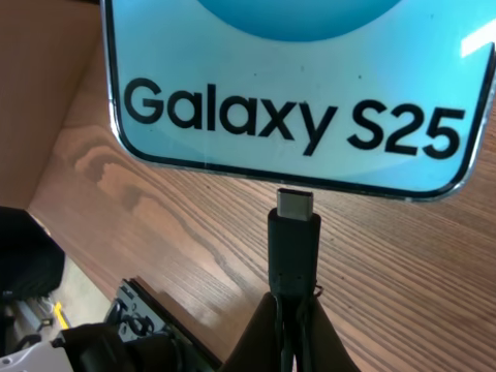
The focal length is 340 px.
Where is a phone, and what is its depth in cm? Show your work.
Position in the image: (305, 83)
Edge pixels: (110, 100), (492, 100)
Apparent size = 492 - 110 = 382 px
Real size ≈ 6.9 cm
Depth = focal length · real size / apparent size = 340 · 6.9 / 382 = 6.1 cm
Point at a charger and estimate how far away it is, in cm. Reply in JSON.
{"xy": [293, 243], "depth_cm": 8.5}
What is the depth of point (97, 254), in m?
0.57
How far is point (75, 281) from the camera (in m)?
2.02
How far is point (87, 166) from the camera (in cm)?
64.3
